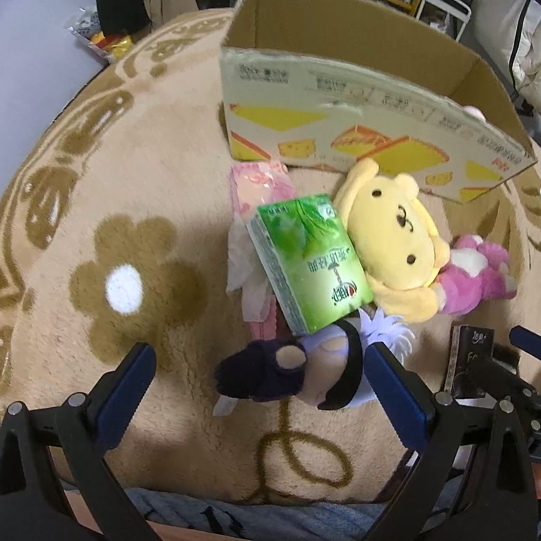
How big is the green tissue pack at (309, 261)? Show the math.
True size: about 7.0 cm
Edges: (284, 201), (335, 320)
Apparent size = sqrt((335 - 284)^2 + (320 - 201)^2) = 129 px
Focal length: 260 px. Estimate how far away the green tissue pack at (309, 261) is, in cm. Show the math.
Distance = focal length * true size / apparent size = 260 * 7.0 / 129 = 14.1 cm
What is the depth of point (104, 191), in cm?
19.2
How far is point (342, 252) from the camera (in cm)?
14.3
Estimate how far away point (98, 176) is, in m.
0.197
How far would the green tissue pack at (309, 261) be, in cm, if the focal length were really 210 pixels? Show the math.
Distance = focal length * true size / apparent size = 210 * 7.0 / 129 = 11.4 cm
